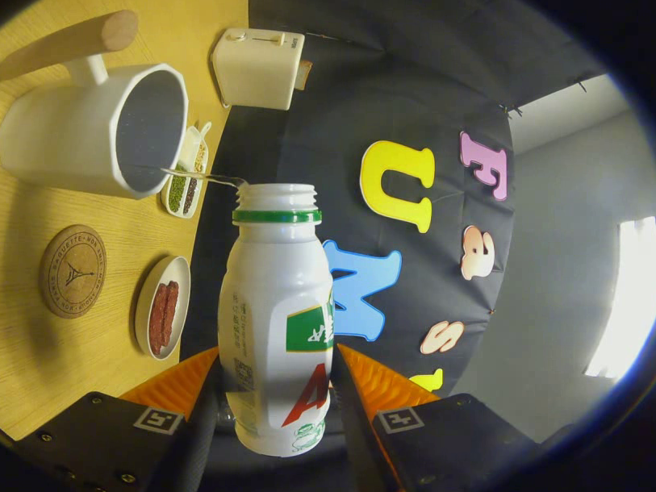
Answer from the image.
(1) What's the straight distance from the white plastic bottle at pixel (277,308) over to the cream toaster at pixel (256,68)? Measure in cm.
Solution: They're about 47.3 centimetres apart.
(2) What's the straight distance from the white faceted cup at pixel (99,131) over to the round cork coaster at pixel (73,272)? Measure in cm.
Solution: They're about 15.9 centimetres apart.
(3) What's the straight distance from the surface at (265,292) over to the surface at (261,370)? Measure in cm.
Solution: They're about 3.8 centimetres apart.
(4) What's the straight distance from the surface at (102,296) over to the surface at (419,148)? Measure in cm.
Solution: They're about 93.2 centimetres apart.
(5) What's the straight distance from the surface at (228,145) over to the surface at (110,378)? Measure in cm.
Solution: They're about 68.5 centimetres apart.
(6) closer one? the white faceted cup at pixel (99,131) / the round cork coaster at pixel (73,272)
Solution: The white faceted cup is nearer the lens.
